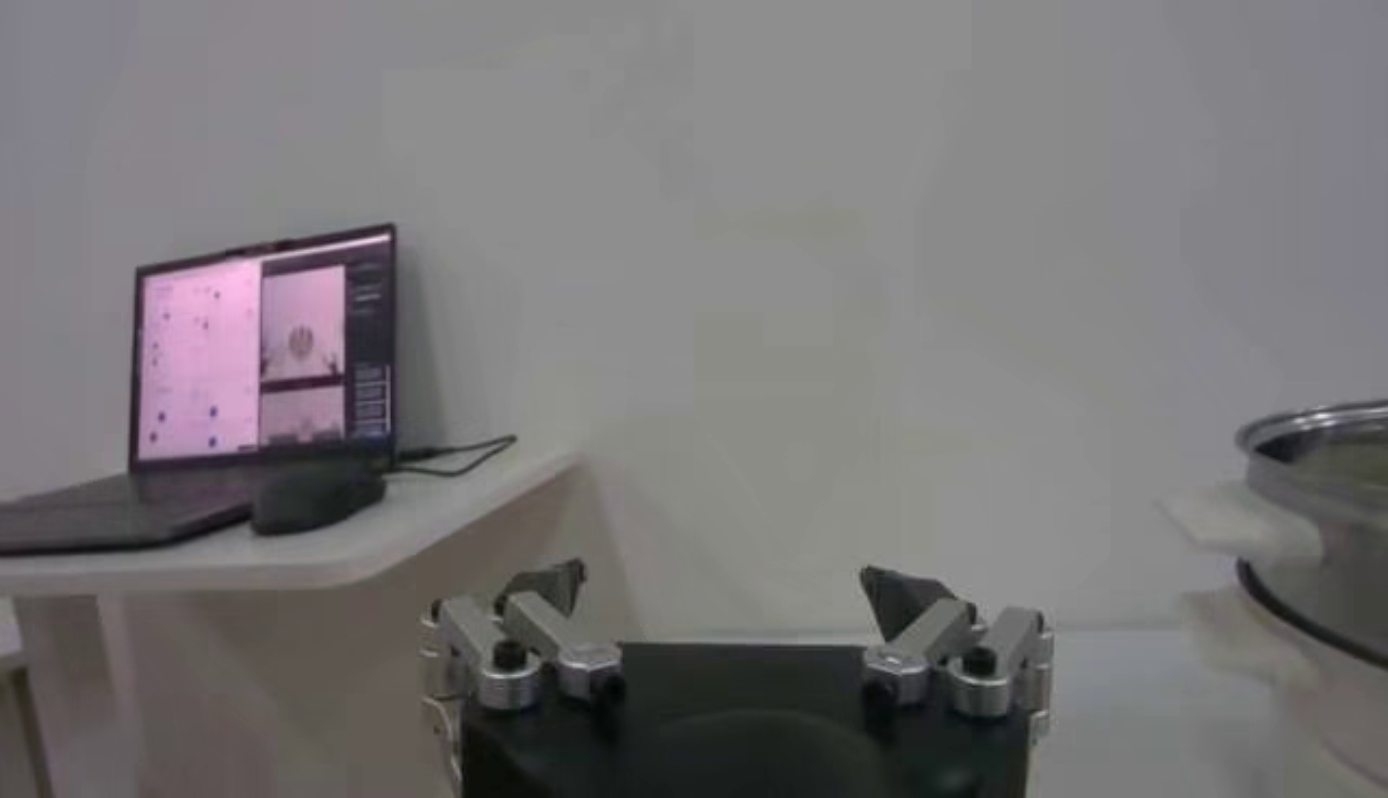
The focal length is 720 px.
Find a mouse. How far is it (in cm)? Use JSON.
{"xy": [319, 495], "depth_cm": 50.7}
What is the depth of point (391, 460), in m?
0.73
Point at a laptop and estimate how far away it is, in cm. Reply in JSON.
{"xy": [263, 365], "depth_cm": 78.4}
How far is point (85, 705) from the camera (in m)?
0.91
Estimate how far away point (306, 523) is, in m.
0.49
